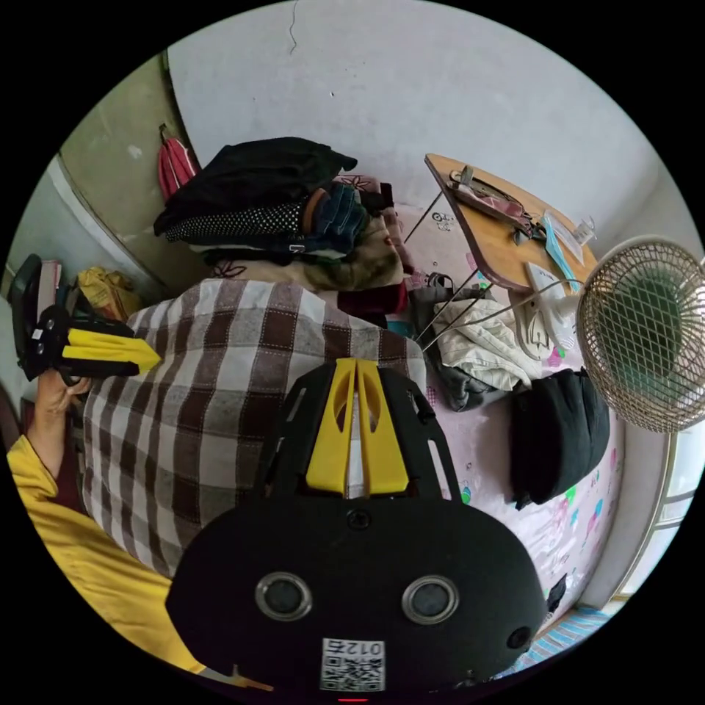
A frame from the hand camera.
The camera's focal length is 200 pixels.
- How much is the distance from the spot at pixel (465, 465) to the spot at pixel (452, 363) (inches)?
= 14.8
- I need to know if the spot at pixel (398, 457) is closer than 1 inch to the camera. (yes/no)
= no
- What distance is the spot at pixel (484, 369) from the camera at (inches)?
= 23.6
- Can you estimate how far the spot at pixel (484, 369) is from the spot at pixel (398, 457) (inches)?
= 26.7
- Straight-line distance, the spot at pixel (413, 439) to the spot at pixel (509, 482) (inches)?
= 36.4
